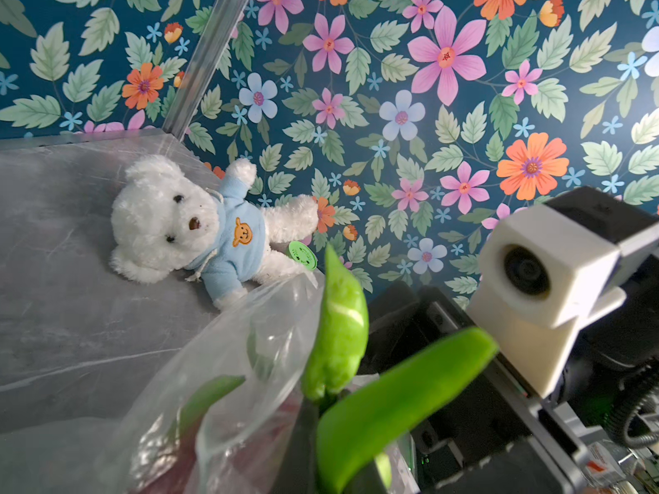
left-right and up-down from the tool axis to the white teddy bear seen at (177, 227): Left: 18.1 cm, then down: 4.3 cm.
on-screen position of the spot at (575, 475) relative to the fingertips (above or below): Below.
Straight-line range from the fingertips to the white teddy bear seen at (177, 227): 30.4 cm.
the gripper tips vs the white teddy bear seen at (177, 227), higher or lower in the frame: Lower.
